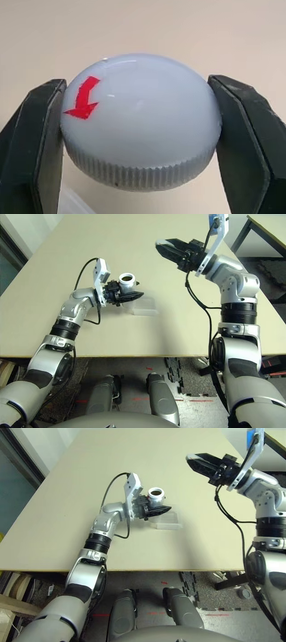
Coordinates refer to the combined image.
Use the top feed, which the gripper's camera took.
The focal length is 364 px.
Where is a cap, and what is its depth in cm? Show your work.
Location: (140, 119)
Edges: (61, 122), (221, 122)
Size in the image = 221 - 61 = 160 px
Real size ≈ 4.8 cm
Depth = focal length × real size / size in the image = 364 × 4.8 / 160 = 10.9 cm
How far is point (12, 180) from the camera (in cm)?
7.9
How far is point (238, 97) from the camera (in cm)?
10.7
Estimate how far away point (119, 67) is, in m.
0.12
